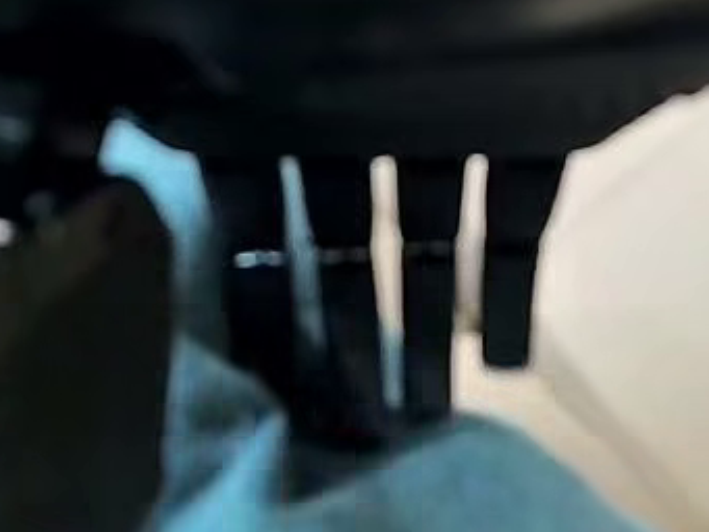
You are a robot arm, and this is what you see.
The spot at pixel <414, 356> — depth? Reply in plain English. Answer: The spot at pixel <414, 356> is at a depth of 112 millimeters.
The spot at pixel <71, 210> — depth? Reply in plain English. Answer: The spot at pixel <71, 210> is at a depth of 70 millimeters.
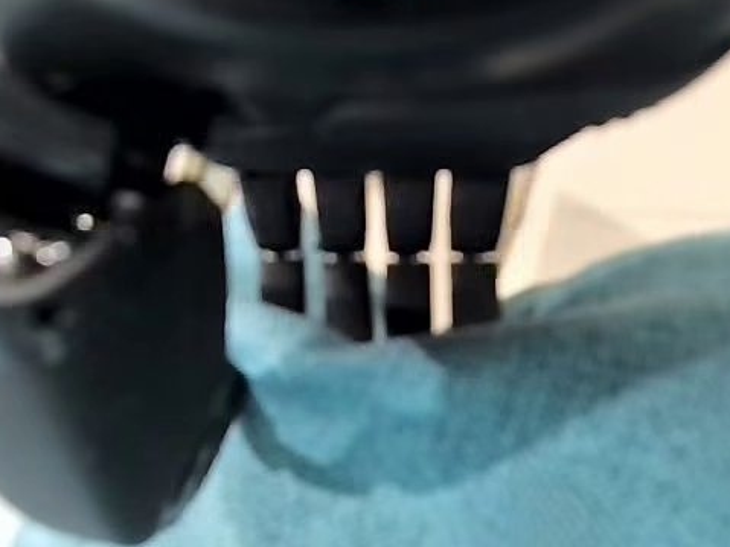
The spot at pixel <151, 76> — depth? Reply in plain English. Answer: The spot at pixel <151, 76> is at a depth of 59 millimeters.
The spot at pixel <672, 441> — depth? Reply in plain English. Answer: The spot at pixel <672, 441> is at a depth of 81 millimeters.
